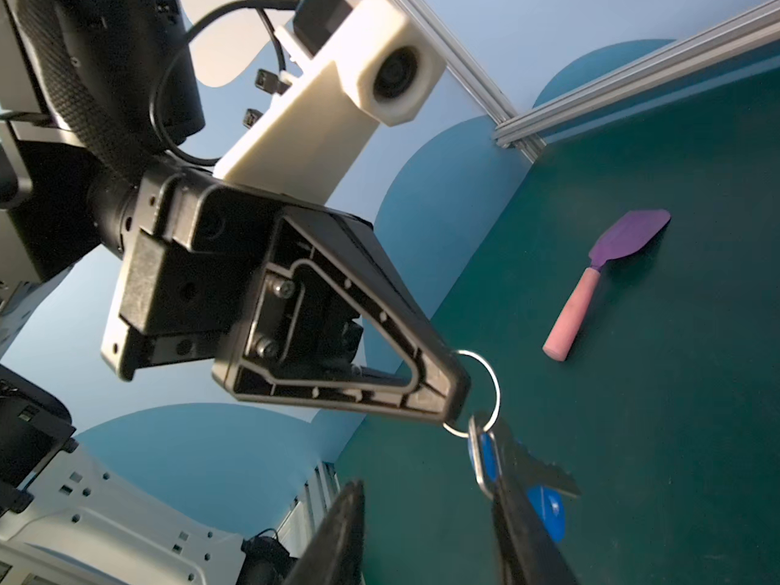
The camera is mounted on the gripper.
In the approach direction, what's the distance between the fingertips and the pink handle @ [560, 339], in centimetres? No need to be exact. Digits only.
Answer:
29
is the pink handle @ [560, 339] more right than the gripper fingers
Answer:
Yes.
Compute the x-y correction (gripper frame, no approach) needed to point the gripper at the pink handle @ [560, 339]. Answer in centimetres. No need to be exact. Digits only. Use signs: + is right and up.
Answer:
[15, -18]
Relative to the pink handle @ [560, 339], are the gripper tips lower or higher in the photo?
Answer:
Lower.
